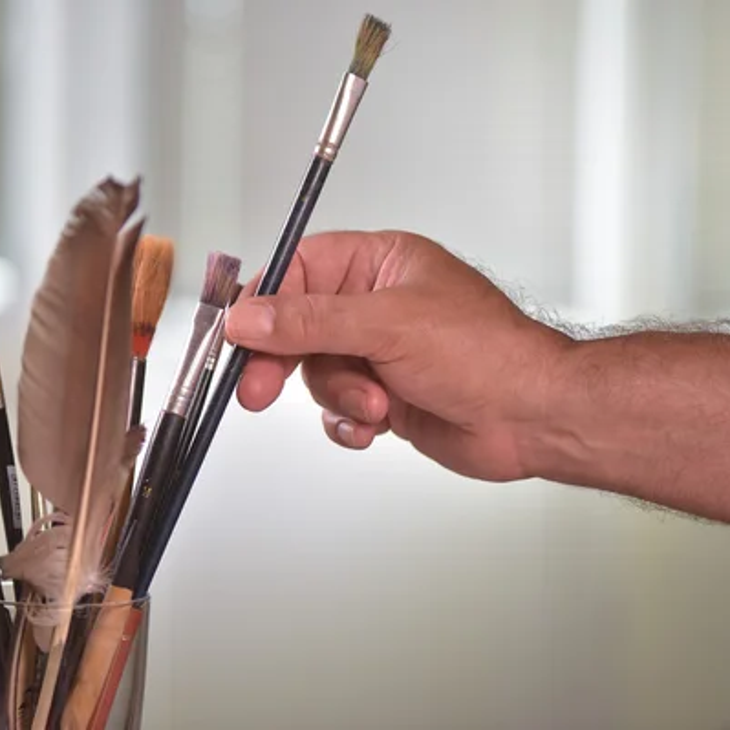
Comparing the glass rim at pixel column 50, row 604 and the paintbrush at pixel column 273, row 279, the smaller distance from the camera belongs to the glass rim.
